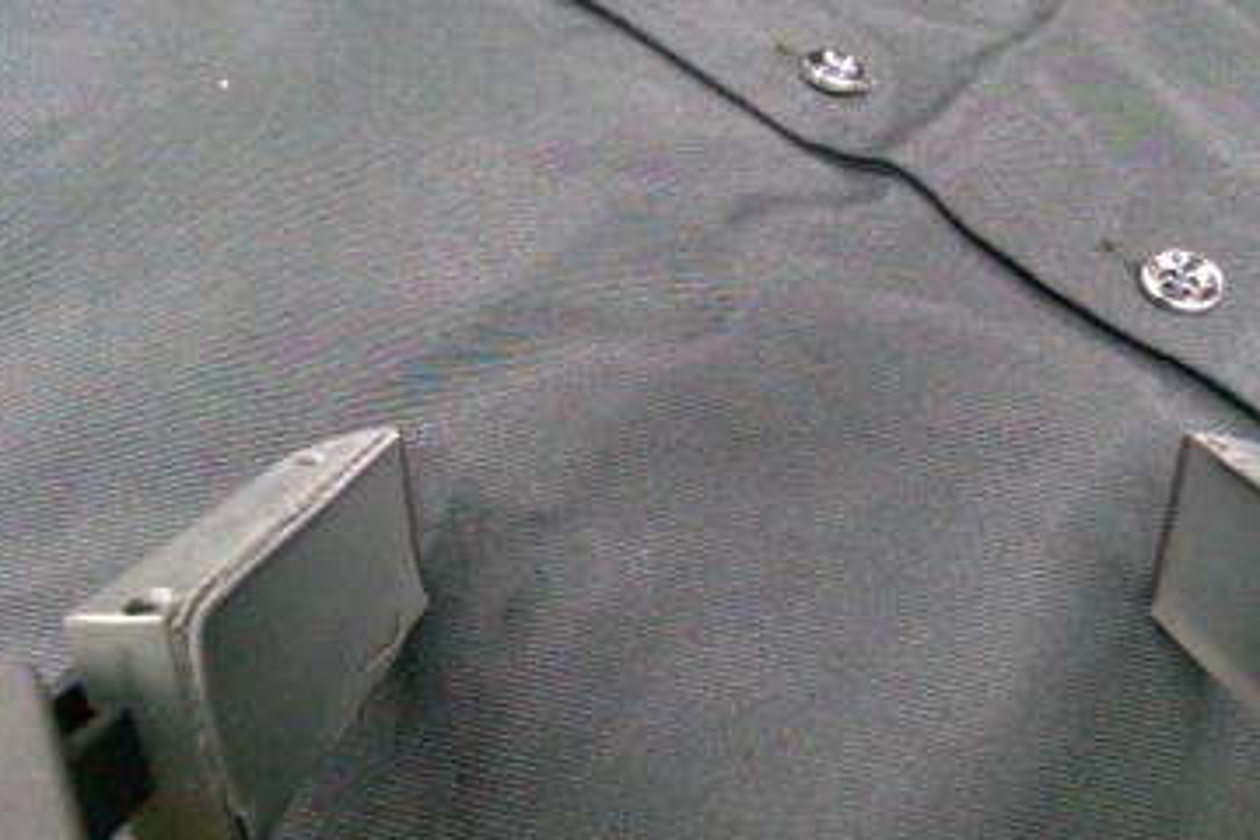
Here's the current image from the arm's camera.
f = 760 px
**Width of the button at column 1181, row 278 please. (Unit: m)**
I'd estimate 0.012 m.

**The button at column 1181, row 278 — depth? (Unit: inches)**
Estimated at 4.4 in.

